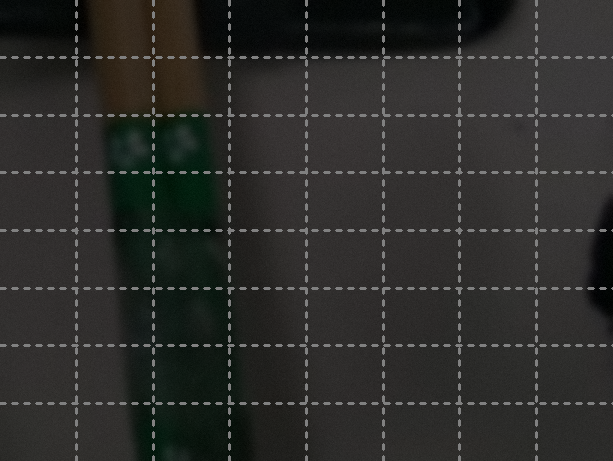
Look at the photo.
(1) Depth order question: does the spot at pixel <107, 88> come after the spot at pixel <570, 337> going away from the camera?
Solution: No.
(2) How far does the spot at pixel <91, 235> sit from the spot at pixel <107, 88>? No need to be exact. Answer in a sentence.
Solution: Between the spot at pixel <107, 88> and the spot at pixel <91, 235>, the distance is 1in.
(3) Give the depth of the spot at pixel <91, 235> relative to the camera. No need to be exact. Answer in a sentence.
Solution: The estimated depth of the spot at pixel <91, 235> from the camera is 6in.
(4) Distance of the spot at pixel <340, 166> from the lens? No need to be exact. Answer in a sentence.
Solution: The distance from the camera to the spot at pixel <340, 166> comes out to 6in.
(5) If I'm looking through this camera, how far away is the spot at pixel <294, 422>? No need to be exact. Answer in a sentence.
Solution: From the viewpoint of this photo, the spot at pixel <294, 422> is 6in away.
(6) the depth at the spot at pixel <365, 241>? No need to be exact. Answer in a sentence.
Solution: The distance between the lens and the spot at pixel <365, 241> is 6in.
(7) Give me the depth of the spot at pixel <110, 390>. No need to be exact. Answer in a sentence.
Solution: The spot at pixel <110, 390> has a depth from the camera of 5in.
